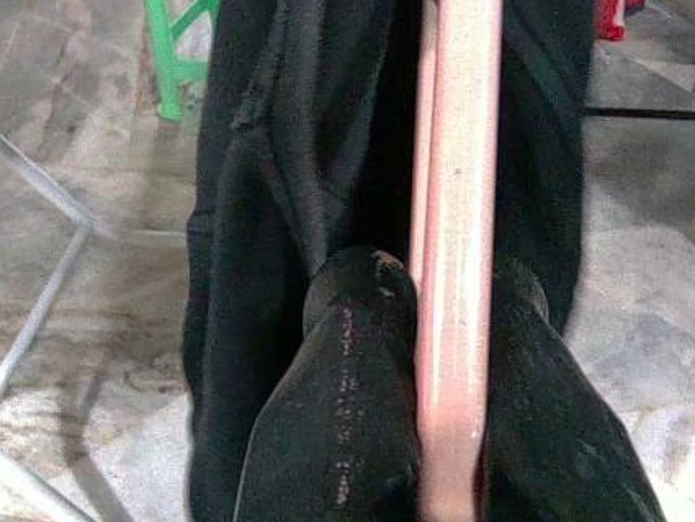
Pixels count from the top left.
**Question:** What's the spatial distance between the point at <520, 369> and the point at <64, 336>?
A) 81.8 inches
B) 38.7 inches
C) 18.3 inches
D) 8.7 inches
**Answer:** B)

**Question:** What's the spatial distance between the point at <82, 460> and the pink bar at <458, 100>?
A) 68.7 inches
B) 17.2 inches
C) 34.4 inches
D) 8.6 inches
**Answer:** C)

**Question:** What's the spatial distance between the point at <120, 249> and the point at <74, 470>?
A) 9.7 inches
B) 14.1 inches
C) 4.6 inches
D) 6.7 inches
**Answer:** B)

**Question:** What's the spatial distance between the point at <100, 305> and the point at <560, 373>?
A) 98.2 inches
B) 62.0 inches
C) 155.4 inches
D) 39.2 inches
**Answer:** D)

**Question:** For this image, determine the depth of the pink bar at <458, 100>.
A) 1.4 inches
B) 2.9 inches
**Answer:** B)

**Question:** Distance to the point at <74, 470> exceeds distance to the point at <520, 369> by how much?
A) 116.3 inches
B) 29.9 inches
C) 59.0 inches
D) 15.2 inches
**Answer:** B)

